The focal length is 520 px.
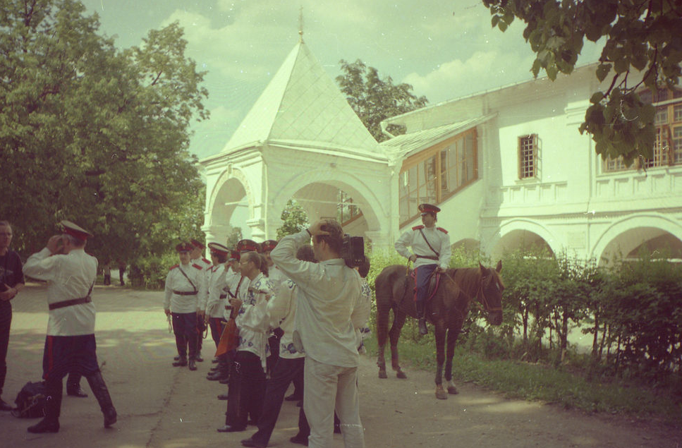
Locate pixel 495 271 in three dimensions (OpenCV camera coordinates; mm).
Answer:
(2060, 641, 6957)

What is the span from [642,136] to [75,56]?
1149 cm

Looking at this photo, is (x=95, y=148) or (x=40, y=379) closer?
(x=40, y=379)

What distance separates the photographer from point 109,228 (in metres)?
19.9

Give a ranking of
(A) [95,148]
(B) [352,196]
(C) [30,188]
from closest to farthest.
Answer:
1. (C) [30,188]
2. (A) [95,148]
3. (B) [352,196]

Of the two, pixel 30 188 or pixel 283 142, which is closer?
pixel 30 188

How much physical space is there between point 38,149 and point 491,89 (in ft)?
44.6

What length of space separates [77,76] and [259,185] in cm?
506

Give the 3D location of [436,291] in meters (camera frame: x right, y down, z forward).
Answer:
(1.37, 0.96, 7.45)

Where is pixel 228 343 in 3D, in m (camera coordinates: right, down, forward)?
(-1.14, 1.22, 5.24)

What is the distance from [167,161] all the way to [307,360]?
15.8m

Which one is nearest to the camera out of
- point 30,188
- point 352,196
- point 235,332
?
point 235,332

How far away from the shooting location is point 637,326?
652 cm

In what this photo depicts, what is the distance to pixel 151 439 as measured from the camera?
15.8 ft

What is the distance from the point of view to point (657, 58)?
4.77m

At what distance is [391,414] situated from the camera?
588cm

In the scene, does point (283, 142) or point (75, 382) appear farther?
point (283, 142)

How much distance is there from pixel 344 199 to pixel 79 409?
49.3ft

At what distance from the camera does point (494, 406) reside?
620 cm

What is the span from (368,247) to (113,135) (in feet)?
25.3

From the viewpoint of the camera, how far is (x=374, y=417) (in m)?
5.76

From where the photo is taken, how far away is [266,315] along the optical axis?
4855 mm

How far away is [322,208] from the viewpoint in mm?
19425
